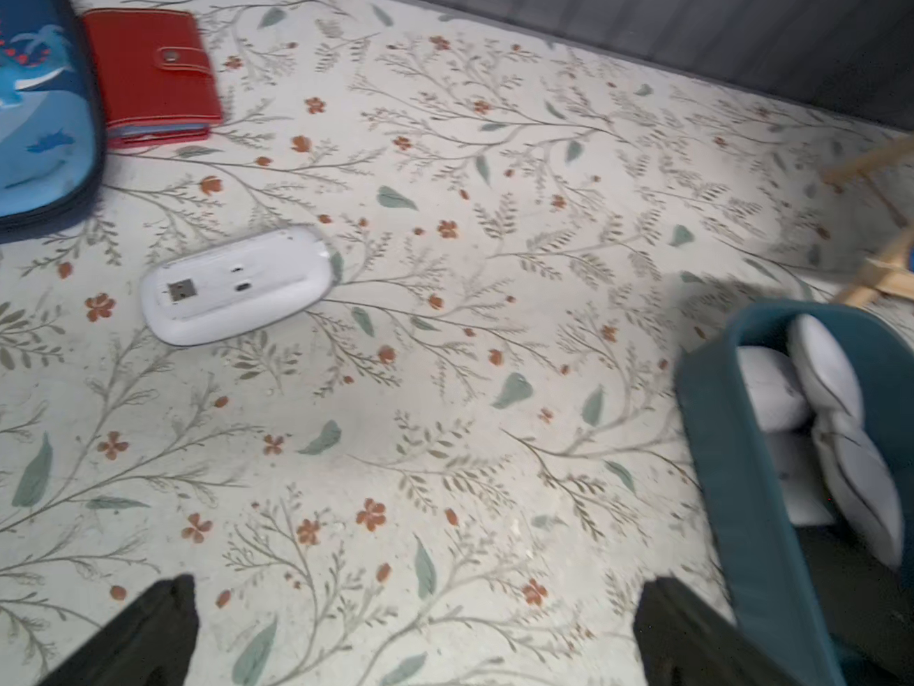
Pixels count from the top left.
lens-to-white mouse distance: 27.9cm
the white mouse left or right of hand: left
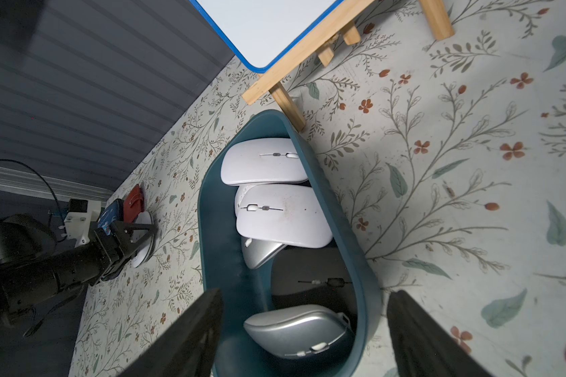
lens-to-slim white mouse seen at x=259, y=160 distance: 26.1cm
the slim white mouse seen at x=259, y=160 left or right of hand: left
